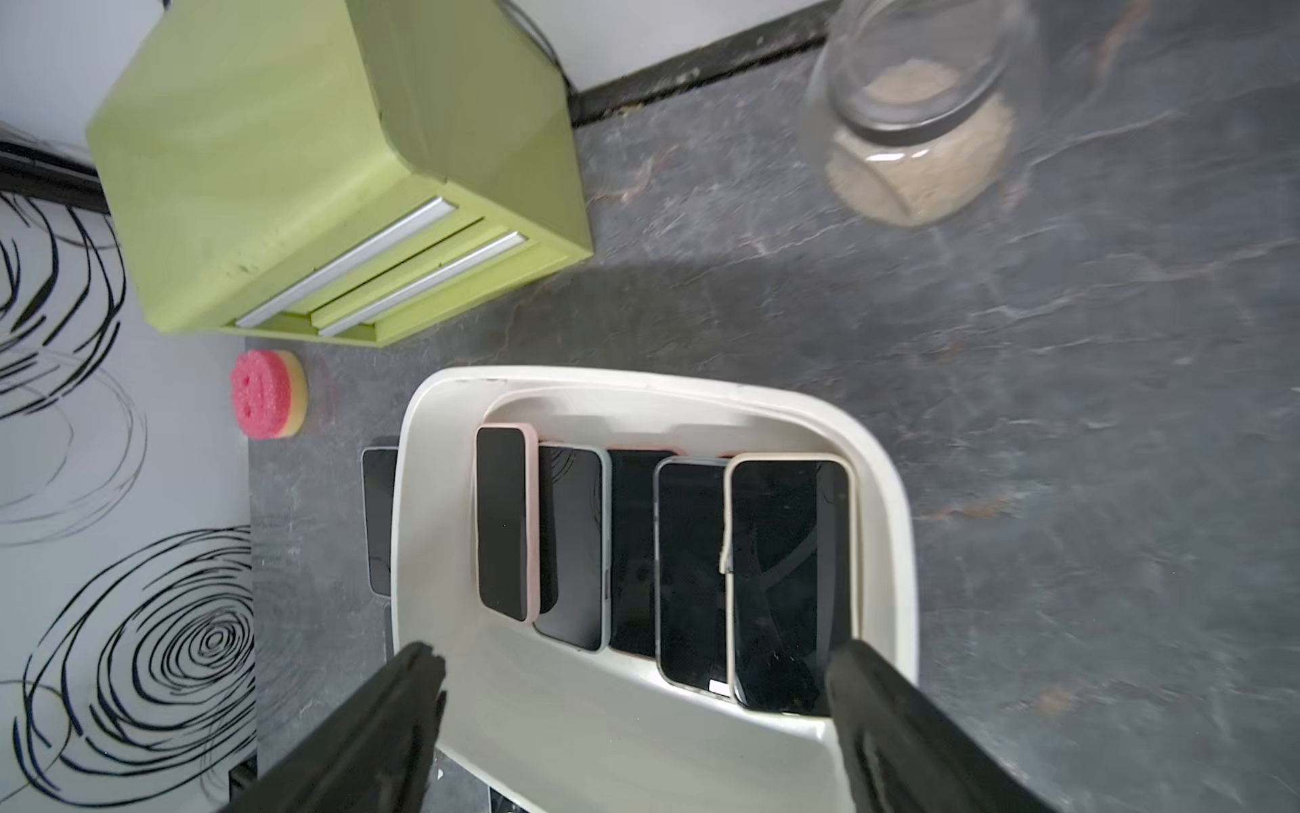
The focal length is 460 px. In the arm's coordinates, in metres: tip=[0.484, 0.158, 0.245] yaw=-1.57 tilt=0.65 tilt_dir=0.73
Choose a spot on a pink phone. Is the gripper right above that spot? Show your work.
Pink phone: at (508, 566)
Going straight down, the gripper lands at: (789, 496)
Gap right in the picture ~ -0.222 m
Gap up in the picture ~ -0.073 m
Picture right, in the arm's axes = (cos(yaw), sin(yaw)) = (cos(-1.57), sin(-1.57)) = (0.001, -1.000)
Picture up, in the arm's axes = (-sin(yaw), cos(yaw)) = (1.000, 0.001)
Move = gap right * picture right + gap up * picture up = -0.222 * (0.001, -1.000) + (-0.073) * (1.000, 0.001) = (-0.073, 0.222) m
New position = tip + move = (0.484, 0.158) + (-0.073, 0.222) = (0.411, 0.380) m
Length of the move = sqrt((-0.073)**2 + 0.222**2) = 0.234 m
Lined up (within 0.02 m)? 0.234 >= 0.02, so no
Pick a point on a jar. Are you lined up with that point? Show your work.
Jar: at (923, 89)
Going straight down, the gripper lands at: (789, 496)
Gap right in the picture ~ 0.061 m
Gap up in the picture ~ 0.168 m
Picture right, in the arm's axes = (cos(yaw), sin(yaw)) = (cos(-1.57), sin(-1.57)) = (0.001, -1.000)
Picture up, in the arm's axes = (-sin(yaw), cos(yaw)) = (1.000, 0.001)
Move = gap right * picture right + gap up * picture up = 0.061 * (0.001, -1.000) + 0.168 * (1.000, 0.001) = (0.168, -0.061) m
New position = tip + move = (0.484, 0.158) + (0.168, -0.061) = (0.652, 0.097) m
Length of the move = sqrt(0.168**2 + (-0.061)**2) = 0.179 m
Lined up (within 0.02 m)? 0.179 >= 0.02, so no
